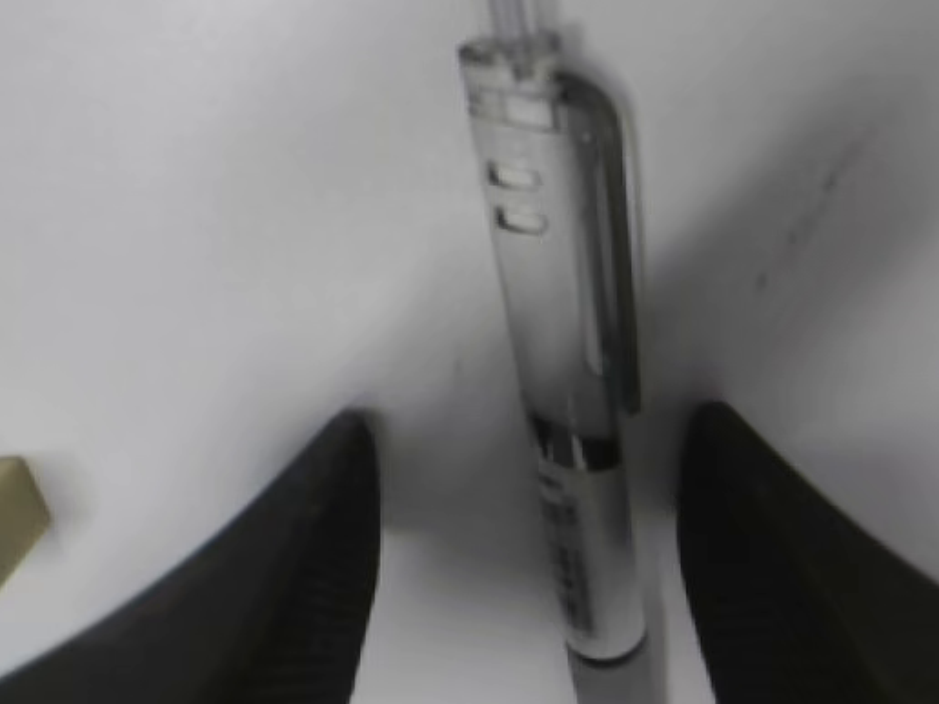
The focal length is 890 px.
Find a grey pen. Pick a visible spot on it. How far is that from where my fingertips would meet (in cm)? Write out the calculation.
Where the fingertips would meet: at (533, 485), depth ≈ 12.1 cm
Grey pen: at (548, 131), depth ≈ 9.5 cm
Ahead = object depth − fingertip depth = 9.5 − 12.1 = -2.6 cm
Right of the fingertips ≈ 0.2 cm
Down from the fingertips ≈ -4.3 cm
Straight-line distance = √(ahead² + right² + down²) = √((-2.6)² + 0.2² + (-4.3)²) = 5.0 cm
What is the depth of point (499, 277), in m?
0.104
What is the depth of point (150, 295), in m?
0.108
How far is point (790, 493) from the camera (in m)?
0.095
